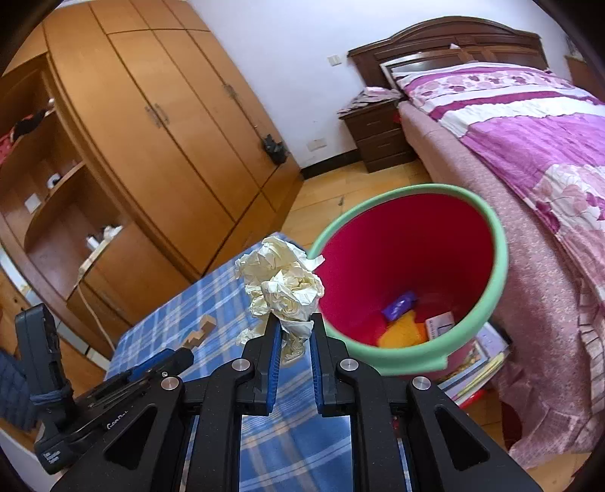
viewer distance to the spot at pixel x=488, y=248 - 7 in
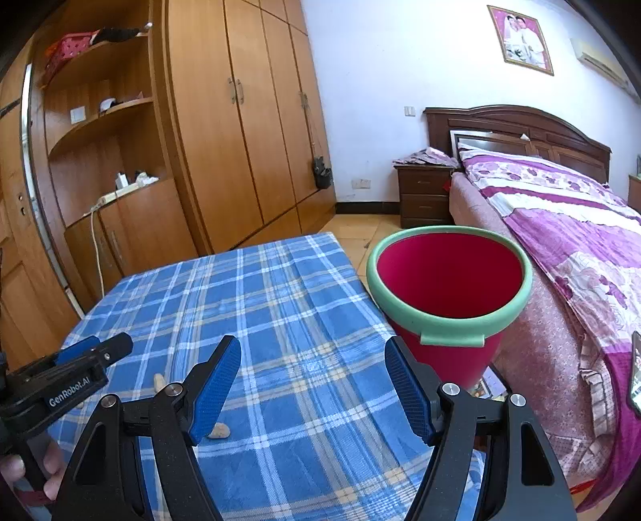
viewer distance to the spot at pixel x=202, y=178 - 35 in
